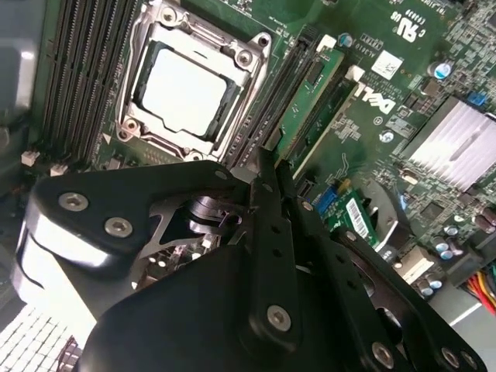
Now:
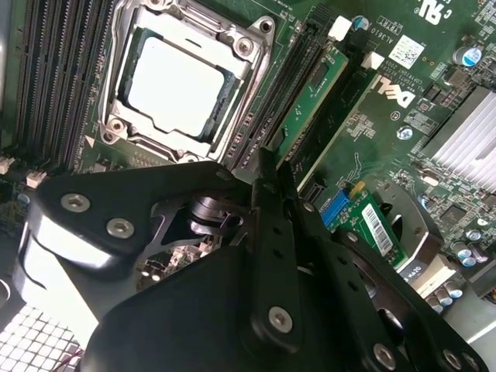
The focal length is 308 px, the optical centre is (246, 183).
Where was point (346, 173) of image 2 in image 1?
[335, 171]
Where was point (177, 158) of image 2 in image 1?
[184, 155]
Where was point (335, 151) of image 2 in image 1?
[324, 151]
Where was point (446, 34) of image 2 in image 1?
[421, 50]
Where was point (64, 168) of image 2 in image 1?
[83, 162]
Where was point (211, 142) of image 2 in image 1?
[214, 141]
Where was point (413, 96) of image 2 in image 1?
[393, 103]
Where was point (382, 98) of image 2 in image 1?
[366, 104]
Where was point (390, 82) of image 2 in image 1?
[373, 91]
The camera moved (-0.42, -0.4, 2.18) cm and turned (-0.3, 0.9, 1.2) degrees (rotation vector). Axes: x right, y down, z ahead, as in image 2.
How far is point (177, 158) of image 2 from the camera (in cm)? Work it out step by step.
Match in image 1: (184, 155)
Lens distortion: small
Without the rotation = (184, 155) rotated by (0.3, -0.9, -1.2) degrees = (178, 155)
Parallax in y = 155 - 158 = -3 px, too small to triangulate
Estimated depth ~ 18.2 cm
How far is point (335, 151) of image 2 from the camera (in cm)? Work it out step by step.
Match in image 1: (324, 151)
Lens distortion: small
Without the rotation = (324, 151) rotated by (0.3, -0.9, -1.2) degrees = (318, 148)
Parallax in x = 318 - 335 = -17 px
Pixels from centre = 318 - 246 = 72 px
Depth = (focal length * move right - pixels from centre * move ahead) / parallax = (308 * (-0.42) - 72 * 2.18) / (-17) = (-129.36 - 156.96) / (-17) = -286.32 / (-17) = 16.8 cm
